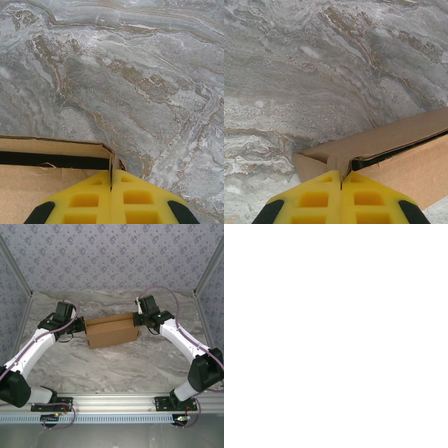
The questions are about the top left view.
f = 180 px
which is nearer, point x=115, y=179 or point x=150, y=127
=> point x=115, y=179
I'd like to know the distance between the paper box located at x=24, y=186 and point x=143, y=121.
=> 195 mm
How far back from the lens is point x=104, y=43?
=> 329 mm
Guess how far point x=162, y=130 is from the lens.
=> 280 mm
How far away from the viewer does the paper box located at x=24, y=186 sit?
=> 247 mm
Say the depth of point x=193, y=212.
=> 247 mm
